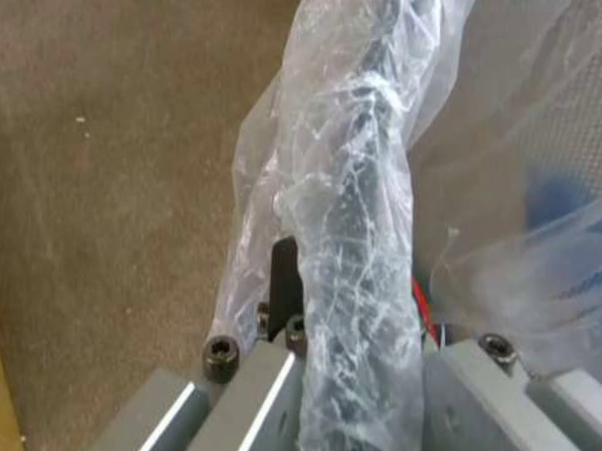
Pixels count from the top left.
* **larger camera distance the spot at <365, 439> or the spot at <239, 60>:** The spot at <239, 60>.
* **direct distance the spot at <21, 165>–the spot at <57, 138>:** 57 mm.
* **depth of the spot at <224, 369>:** 95 mm.
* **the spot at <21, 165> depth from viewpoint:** 564 mm.
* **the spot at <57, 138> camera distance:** 593 mm.
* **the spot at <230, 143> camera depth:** 649 mm.
